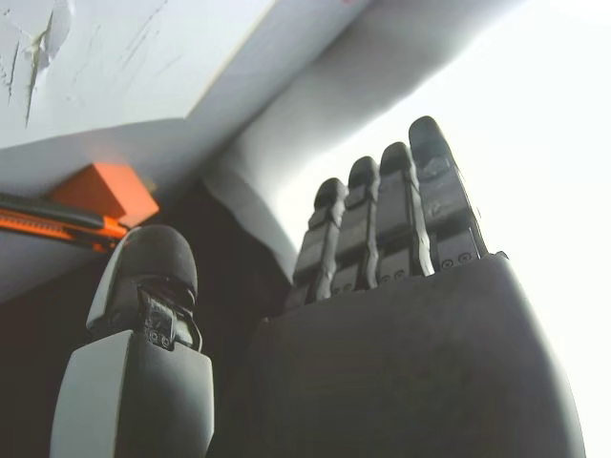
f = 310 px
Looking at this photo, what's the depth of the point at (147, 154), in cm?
34 centimeters
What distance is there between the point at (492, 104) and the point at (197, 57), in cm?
29 centimeters
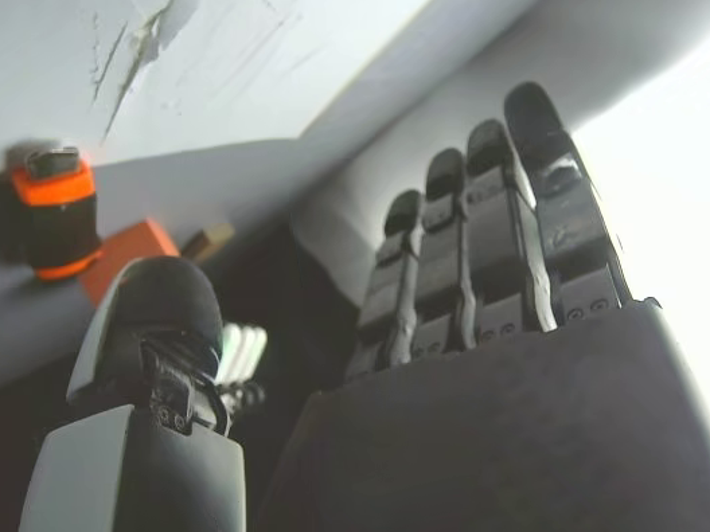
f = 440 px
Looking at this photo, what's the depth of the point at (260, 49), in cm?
20 centimeters
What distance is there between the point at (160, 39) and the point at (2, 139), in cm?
7 centimeters
